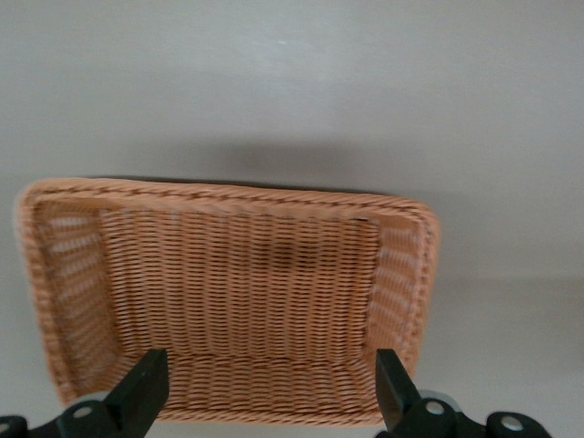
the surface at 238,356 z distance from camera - 40 centimetres.
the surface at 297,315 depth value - 38 centimetres.
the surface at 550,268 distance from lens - 38 centimetres.
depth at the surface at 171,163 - 33 centimetres.
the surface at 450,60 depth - 31 centimetres.
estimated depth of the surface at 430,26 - 30 centimetres.
